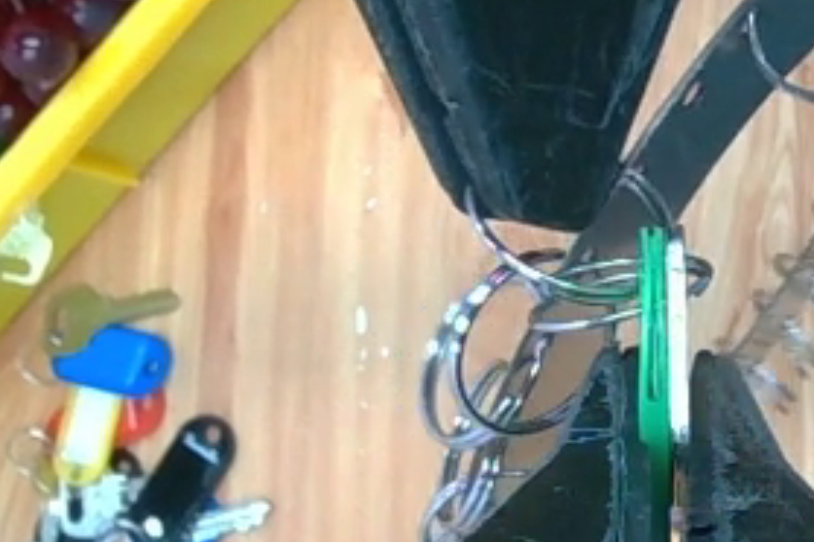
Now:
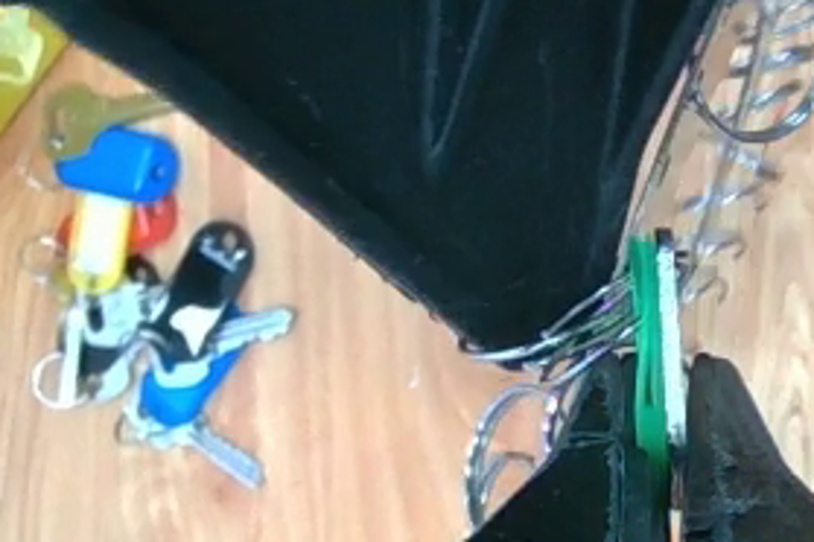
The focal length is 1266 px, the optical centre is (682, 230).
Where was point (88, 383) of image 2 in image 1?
out of view
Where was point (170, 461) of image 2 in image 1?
out of view
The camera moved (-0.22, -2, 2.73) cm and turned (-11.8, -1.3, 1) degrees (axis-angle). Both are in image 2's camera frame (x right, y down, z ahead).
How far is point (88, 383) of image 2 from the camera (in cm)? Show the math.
Match in image 1: out of view, so can't triangulate
Depth ≈ 41.6 cm
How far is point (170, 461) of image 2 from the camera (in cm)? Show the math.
Match in image 1: out of view, so can't triangulate
Depth ≈ 41.4 cm
